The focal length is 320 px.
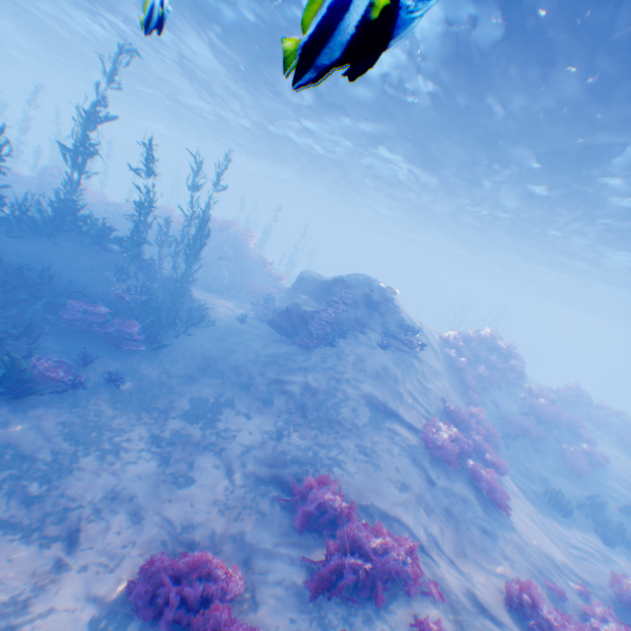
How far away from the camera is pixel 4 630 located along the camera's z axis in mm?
4316

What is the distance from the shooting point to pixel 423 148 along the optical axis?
18.3 m

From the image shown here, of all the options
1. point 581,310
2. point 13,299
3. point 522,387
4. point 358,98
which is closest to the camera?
point 13,299

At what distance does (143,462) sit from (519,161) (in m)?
19.7

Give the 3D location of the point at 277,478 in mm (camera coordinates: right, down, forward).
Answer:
(-945, 4063, 7855)

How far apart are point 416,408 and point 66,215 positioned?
14.3 m

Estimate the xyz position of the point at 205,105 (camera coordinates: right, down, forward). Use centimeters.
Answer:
(-939, -1790, 2695)

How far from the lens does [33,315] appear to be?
30.8 ft

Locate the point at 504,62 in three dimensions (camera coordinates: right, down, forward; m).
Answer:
(6.09, -8.15, 10.17)

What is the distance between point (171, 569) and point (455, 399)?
12.8 m

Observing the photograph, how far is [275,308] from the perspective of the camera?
1544 centimetres

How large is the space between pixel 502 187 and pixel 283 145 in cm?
1907

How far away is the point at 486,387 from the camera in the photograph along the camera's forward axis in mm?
17266

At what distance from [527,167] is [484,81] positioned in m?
6.40

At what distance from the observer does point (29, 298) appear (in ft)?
30.5

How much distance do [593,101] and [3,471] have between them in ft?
61.3

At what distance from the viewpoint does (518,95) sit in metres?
11.3

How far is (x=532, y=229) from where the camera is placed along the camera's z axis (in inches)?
946

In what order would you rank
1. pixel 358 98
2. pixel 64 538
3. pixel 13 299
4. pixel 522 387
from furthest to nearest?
1. pixel 522 387
2. pixel 358 98
3. pixel 13 299
4. pixel 64 538

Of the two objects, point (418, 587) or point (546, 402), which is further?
point (546, 402)

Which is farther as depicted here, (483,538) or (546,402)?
(546,402)

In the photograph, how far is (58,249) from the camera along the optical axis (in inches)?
414

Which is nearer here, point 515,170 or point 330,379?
point 330,379
